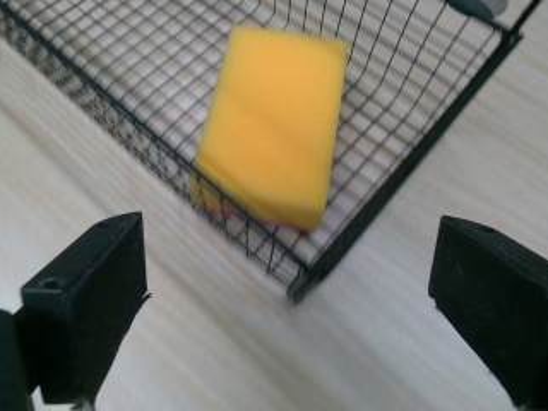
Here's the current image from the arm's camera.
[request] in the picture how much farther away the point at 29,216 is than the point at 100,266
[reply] 131 millimeters
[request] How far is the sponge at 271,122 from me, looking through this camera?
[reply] 194 millimeters
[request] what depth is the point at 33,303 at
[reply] 60 millimeters
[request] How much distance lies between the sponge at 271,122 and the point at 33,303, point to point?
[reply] 152 millimeters
